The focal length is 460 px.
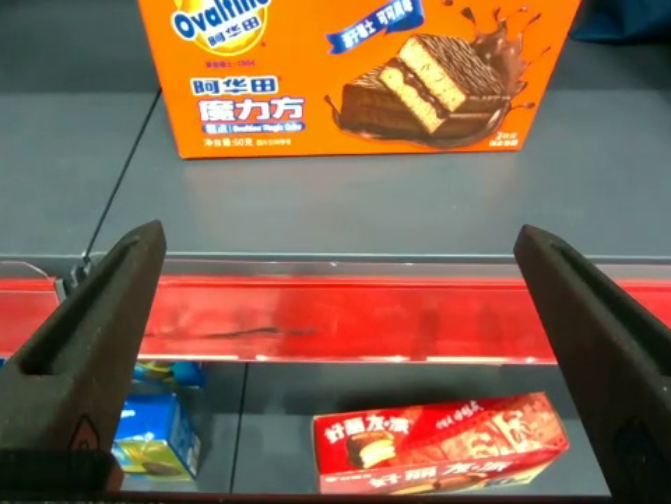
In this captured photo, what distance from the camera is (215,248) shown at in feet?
0.685

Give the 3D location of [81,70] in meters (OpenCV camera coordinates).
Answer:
(-0.176, -0.126, 0.307)

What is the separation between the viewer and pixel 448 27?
206 mm

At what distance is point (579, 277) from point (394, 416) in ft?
1.351

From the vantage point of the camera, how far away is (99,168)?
0.243 meters

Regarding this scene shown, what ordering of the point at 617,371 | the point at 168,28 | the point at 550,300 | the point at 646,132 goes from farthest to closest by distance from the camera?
1. the point at 646,132
2. the point at 168,28
3. the point at 550,300
4. the point at 617,371

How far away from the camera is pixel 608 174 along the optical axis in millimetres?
248

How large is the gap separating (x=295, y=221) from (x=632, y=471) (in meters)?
0.165

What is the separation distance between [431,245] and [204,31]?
0.141 m

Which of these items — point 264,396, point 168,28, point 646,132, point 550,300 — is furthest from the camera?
point 264,396

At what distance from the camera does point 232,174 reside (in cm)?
24.5

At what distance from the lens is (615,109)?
11.23 inches

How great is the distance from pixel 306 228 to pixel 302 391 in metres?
0.429

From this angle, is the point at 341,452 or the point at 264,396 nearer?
the point at 341,452

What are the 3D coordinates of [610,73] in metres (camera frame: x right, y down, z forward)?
(0.183, -0.119, 0.313)

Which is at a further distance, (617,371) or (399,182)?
(399,182)

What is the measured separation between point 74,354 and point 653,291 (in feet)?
0.728

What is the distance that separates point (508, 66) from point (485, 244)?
0.085 metres

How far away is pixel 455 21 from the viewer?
204 mm

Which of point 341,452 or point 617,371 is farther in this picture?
point 341,452

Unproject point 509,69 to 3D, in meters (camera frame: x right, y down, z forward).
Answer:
(0.083, -0.087, 0.221)

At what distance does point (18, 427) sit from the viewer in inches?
2.48

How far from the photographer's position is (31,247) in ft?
0.673
